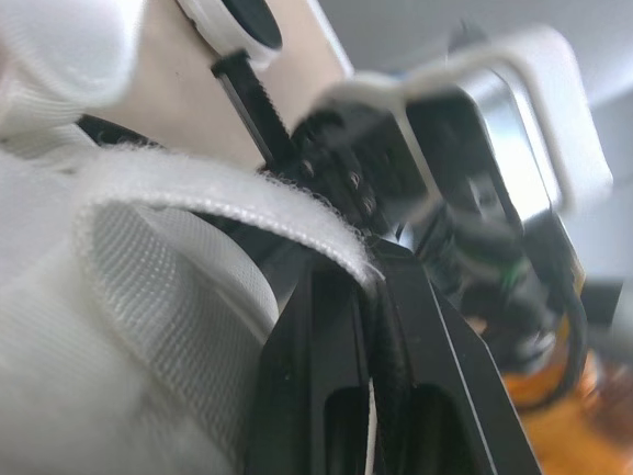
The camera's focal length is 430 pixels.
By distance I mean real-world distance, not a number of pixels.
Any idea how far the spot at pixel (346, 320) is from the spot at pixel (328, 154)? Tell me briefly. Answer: I get 9.8 centimeters.
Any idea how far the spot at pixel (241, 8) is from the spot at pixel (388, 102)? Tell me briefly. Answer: I get 16.9 centimeters.
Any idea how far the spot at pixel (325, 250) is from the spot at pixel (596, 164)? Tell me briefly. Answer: I get 7.8 centimeters.
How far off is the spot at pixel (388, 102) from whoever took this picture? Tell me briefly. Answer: That's 14.7 centimeters.
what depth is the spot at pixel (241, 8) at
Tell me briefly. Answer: The camera is 26.6 centimeters from the spot at pixel (241, 8).
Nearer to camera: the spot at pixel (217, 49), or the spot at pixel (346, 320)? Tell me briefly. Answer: The spot at pixel (346, 320) is nearer the lens.
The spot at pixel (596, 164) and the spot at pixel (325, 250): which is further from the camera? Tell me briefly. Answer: Probably the spot at pixel (596, 164).
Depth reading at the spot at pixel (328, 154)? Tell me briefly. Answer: I'd say 15.2 centimeters.
